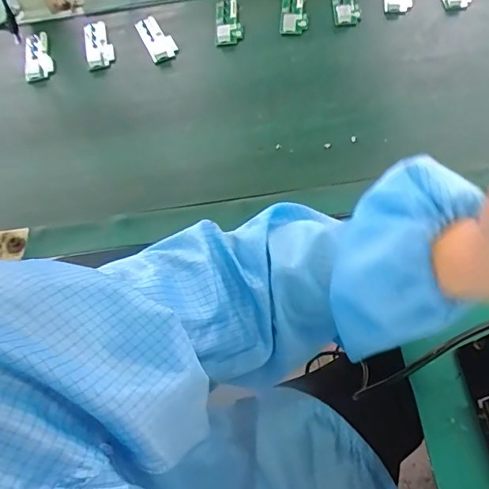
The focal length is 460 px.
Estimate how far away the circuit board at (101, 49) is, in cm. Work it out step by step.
Opposite edges: (93, 22), (103, 69)
Actual size ≈ 6.9 cm
Size in the image = √((103 - 93)² + (69 - 22)²) = 48 px
Distance from the camera = focal length · actual size / size in the image = 460 · 6.9 / 48 = 66.1 cm
